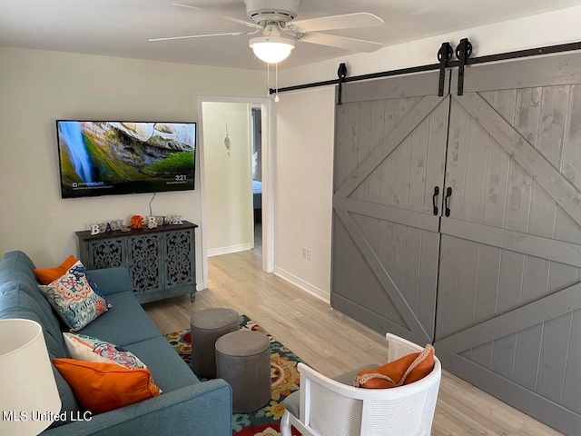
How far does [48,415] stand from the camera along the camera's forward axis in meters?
1.14

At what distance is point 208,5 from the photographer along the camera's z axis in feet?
8.04

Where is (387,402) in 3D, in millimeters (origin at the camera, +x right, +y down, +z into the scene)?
(372, 712, 1677)

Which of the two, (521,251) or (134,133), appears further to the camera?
(134,133)

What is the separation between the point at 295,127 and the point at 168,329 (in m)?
2.54

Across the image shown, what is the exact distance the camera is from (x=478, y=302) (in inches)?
122

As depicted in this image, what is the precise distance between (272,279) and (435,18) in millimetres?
3567

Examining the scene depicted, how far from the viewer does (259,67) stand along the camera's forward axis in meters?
4.90

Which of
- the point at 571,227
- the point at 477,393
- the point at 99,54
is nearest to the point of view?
the point at 571,227

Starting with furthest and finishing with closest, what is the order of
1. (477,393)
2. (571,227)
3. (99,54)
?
(99,54) > (477,393) > (571,227)

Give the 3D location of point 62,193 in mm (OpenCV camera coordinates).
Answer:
(-2137, -225, 4074)

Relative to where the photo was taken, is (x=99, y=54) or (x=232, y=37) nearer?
(x=232, y=37)

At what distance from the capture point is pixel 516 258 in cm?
286

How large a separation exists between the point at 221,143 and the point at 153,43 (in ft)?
9.18

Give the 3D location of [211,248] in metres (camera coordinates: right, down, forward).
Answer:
(-1.17, 0.45, 6.50)

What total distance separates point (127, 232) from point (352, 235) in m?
2.18

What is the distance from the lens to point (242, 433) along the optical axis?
2.62 metres

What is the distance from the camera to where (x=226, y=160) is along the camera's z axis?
20.9 feet

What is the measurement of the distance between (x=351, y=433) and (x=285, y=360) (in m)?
1.75

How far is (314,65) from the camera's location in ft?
14.9

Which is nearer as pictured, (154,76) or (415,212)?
(415,212)

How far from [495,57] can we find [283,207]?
3.01 metres

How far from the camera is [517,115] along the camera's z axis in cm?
278
